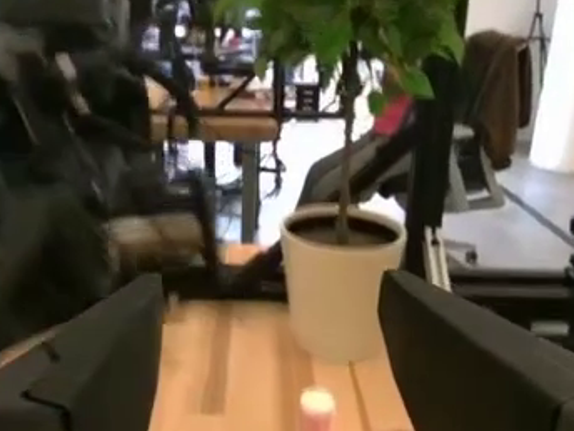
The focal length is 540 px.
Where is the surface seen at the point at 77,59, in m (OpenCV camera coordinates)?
(-0.106, -0.079, 0.262)

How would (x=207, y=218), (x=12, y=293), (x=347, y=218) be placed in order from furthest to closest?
(x=347, y=218) > (x=207, y=218) > (x=12, y=293)

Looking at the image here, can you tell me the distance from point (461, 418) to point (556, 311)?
729 mm

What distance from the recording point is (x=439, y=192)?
0.675 m

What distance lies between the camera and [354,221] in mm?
639

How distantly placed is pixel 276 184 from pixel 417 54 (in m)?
2.847

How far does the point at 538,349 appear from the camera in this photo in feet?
0.250

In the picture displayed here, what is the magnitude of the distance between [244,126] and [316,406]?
1642 mm

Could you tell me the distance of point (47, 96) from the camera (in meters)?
0.218

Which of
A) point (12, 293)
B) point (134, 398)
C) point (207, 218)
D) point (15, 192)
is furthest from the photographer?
point (207, 218)

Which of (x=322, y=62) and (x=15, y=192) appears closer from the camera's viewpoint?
(x=15, y=192)

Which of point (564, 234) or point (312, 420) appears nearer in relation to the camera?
point (312, 420)

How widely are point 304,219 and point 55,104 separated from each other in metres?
0.431

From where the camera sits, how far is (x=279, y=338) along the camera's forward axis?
634mm

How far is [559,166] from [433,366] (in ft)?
14.861

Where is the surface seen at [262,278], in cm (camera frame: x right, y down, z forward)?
(-3.4, 8.3, 72.5)

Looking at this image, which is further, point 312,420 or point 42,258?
point 312,420

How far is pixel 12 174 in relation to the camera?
220 millimetres

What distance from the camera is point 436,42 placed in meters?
0.484

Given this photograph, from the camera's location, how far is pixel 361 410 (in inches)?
20.81

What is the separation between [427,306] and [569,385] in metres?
0.027

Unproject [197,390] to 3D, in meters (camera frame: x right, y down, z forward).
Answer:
(-0.090, 0.174, 0.537)

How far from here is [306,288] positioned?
0.575m
